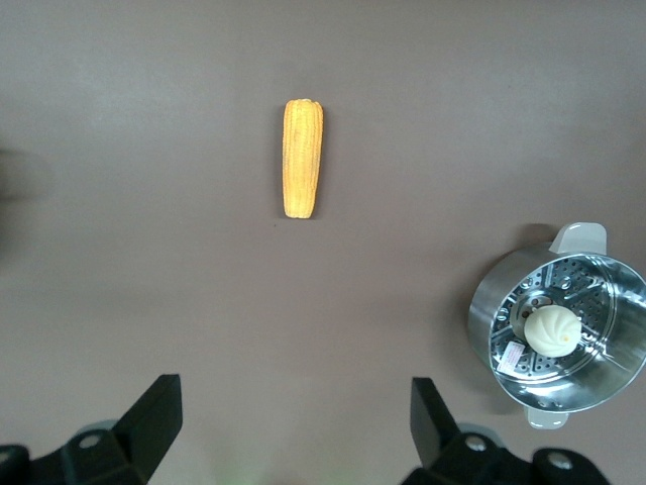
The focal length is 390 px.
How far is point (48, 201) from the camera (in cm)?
54.9
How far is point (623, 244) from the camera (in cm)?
58.9
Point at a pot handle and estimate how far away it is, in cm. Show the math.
Pixel: (579, 236)
Edges: (557, 237), (606, 239)
Size in pixels = √((606 - 557)² + (239 - 237)²) = 49 px
True size ≈ 6.8 cm
Depth = focal length × true size / size in pixels = 390 × 6.8 / 49 = 54.1 cm
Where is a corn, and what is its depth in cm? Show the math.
Pixel: (304, 113)
Edges: (299, 218), (304, 99)
Size in pixels = √((304 - 299)² + (218 - 99)²) = 119 px
True size ≈ 15.1 cm
Depth = focal length × true size / size in pixels = 390 × 15.1 / 119 = 49.5 cm
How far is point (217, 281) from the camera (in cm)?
58.3
